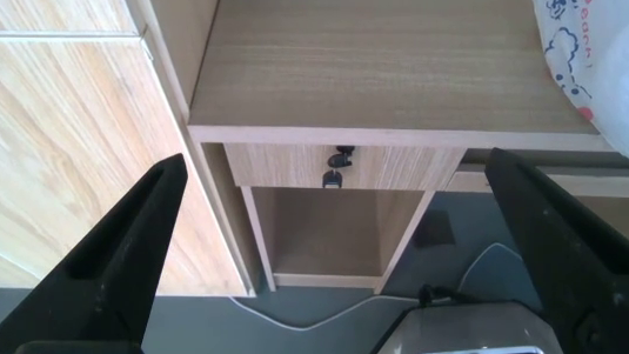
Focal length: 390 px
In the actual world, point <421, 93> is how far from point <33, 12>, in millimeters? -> About 372 millimeters
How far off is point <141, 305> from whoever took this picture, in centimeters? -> About 9.5 centimeters
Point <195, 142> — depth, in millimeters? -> About 443 millimeters
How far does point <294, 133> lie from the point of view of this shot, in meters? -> About 0.412 meters
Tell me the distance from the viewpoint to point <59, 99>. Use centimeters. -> About 37.4 centimeters
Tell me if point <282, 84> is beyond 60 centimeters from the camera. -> Nope
